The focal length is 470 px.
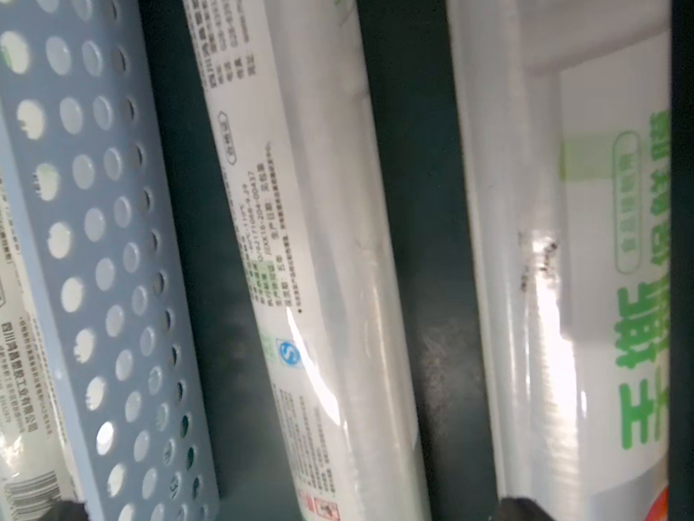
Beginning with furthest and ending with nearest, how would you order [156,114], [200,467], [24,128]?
1. [200,467]
2. [156,114]
3. [24,128]

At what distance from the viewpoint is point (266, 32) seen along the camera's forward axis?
12.0cm

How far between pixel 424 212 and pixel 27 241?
0.126m

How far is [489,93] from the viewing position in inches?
4.86

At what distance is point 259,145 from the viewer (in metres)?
0.127

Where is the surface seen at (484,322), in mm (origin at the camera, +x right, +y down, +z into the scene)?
(40, 18, 152)

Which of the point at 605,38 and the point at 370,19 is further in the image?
the point at 370,19

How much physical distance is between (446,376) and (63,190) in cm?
14.9

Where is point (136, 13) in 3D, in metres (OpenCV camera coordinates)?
(-0.074, -0.081, 0.159)

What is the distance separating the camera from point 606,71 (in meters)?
0.114

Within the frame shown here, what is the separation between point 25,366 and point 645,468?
0.210 metres

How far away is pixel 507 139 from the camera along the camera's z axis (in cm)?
12.3

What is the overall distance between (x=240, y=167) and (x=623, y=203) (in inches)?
3.74

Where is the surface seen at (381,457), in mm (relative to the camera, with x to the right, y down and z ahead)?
(11, 60, 159)

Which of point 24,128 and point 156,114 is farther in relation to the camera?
point 156,114

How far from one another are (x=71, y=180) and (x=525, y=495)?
0.161 metres

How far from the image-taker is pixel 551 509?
151mm

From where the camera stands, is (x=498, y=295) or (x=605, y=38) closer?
(x=605, y=38)

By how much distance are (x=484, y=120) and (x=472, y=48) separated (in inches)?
0.65

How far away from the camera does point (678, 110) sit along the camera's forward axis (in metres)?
0.157

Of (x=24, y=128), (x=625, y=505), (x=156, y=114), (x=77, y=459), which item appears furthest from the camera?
(x=156, y=114)

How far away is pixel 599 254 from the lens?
12.5 centimetres

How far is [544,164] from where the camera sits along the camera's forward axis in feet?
0.397
